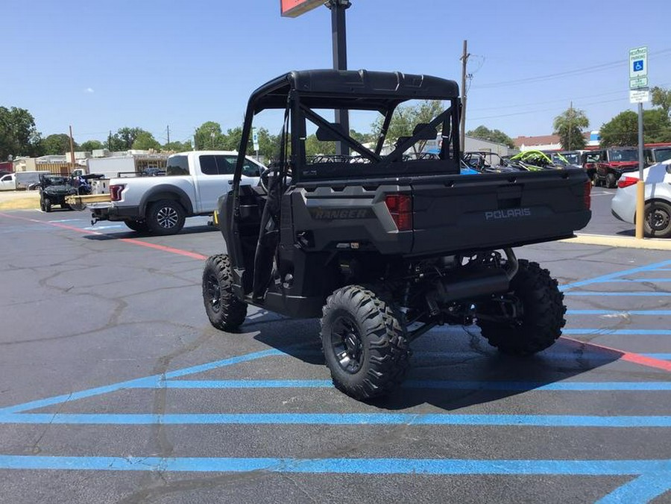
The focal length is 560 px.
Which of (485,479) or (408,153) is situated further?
(408,153)

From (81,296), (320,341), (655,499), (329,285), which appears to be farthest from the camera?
(81,296)

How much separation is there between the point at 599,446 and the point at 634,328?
2865 millimetres

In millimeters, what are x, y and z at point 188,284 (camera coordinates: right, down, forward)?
(-2241, 490, 8547)

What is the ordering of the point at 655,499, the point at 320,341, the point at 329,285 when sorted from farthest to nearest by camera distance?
the point at 320,341
the point at 329,285
the point at 655,499

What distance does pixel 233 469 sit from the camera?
3209mm

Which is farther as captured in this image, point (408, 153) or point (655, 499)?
point (408, 153)

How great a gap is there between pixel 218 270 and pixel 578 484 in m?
3.88

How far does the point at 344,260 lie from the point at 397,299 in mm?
511

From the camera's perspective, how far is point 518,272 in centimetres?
477

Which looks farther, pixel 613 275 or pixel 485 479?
pixel 613 275

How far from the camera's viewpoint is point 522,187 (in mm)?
3955

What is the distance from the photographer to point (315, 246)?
4.16 m

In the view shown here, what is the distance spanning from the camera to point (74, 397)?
14.3 feet

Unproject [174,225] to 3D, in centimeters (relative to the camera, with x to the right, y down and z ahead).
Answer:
(-428, -70, 1488)

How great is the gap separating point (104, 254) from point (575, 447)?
10655 millimetres

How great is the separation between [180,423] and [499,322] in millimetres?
2757

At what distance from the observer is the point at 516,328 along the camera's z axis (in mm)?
4816

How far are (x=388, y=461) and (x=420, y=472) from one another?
207mm

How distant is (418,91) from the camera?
487 centimetres

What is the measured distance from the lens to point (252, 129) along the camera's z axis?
5098 millimetres

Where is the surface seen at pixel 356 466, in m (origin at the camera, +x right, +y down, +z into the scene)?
(0.12, 1.22, 3.20)

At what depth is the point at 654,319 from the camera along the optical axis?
6.02 meters
